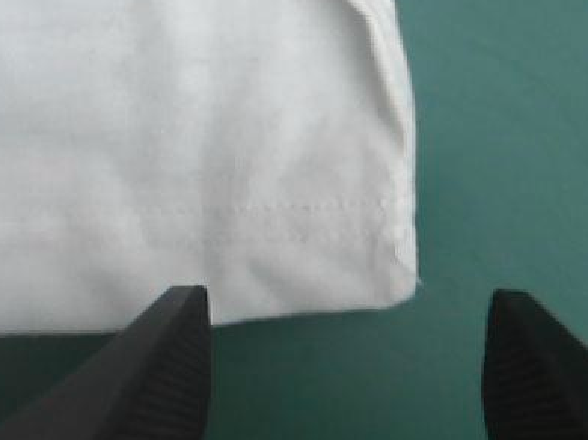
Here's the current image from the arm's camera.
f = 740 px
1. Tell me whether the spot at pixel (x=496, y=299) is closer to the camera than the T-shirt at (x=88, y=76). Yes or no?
Yes
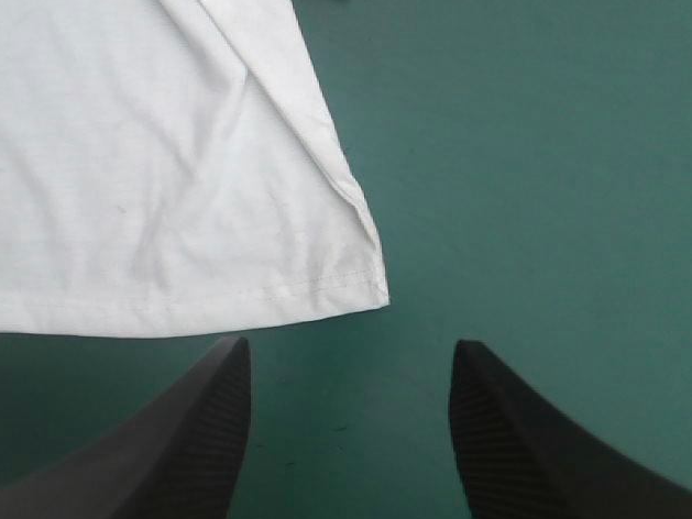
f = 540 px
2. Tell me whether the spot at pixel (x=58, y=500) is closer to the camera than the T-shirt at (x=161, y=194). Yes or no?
Yes
